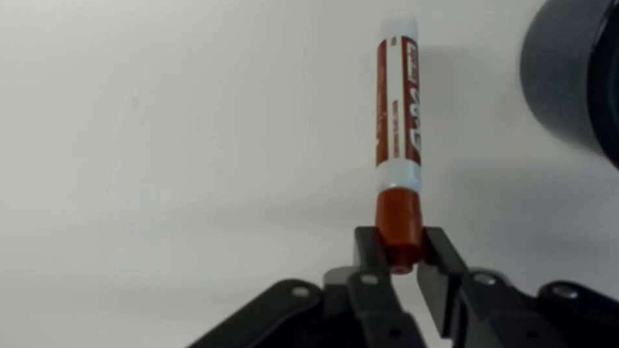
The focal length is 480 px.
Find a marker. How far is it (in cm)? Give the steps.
Location: (398, 66)
Edge pixels: (377, 144), (420, 144)
Span in the image = 420 - 377 = 43 px
Physical span ≈ 1.6 cm
Depth = focal length × physical span / span in the image = 480 × 1.6 / 43 = 17.9 cm
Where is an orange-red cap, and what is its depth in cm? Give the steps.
Location: (398, 200)
Edge pixels: (398, 188), (398, 273)
Span in the image = 273 - 188 = 85 px
Physical span ≈ 3.0 cm
Depth = focal length × physical span / span in the image = 480 × 3.0 / 85 = 16.9 cm
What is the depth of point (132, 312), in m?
0.338
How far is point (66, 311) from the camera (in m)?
0.342
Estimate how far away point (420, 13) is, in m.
0.263
